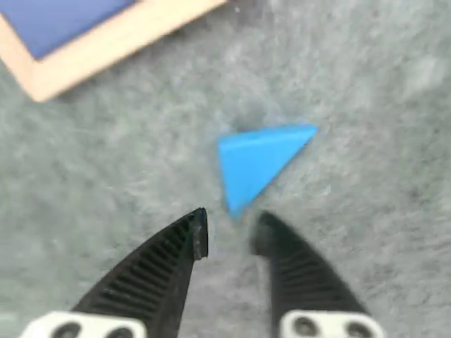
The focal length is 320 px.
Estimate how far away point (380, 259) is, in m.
0.15
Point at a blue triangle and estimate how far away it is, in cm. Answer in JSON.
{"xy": [256, 162], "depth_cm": 11.7}
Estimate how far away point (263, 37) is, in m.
0.10
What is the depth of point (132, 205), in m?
0.14
